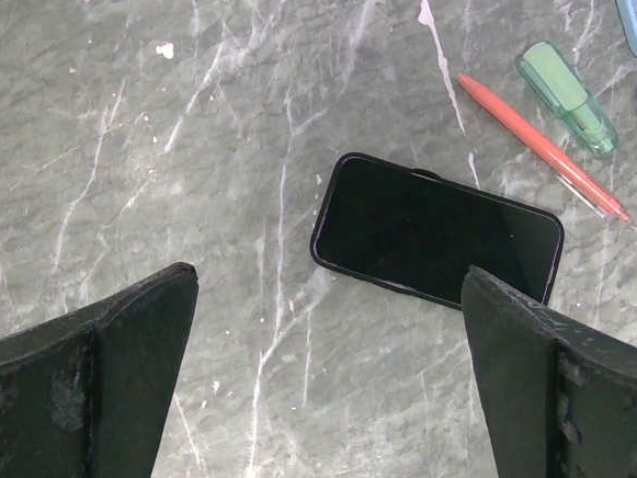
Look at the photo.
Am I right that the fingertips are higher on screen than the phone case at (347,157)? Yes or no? No.
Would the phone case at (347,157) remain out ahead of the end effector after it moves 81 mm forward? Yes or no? Yes.
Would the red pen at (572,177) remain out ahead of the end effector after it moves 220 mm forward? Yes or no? No.
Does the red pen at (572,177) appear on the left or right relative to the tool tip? Right.
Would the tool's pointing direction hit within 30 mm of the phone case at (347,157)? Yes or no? No.
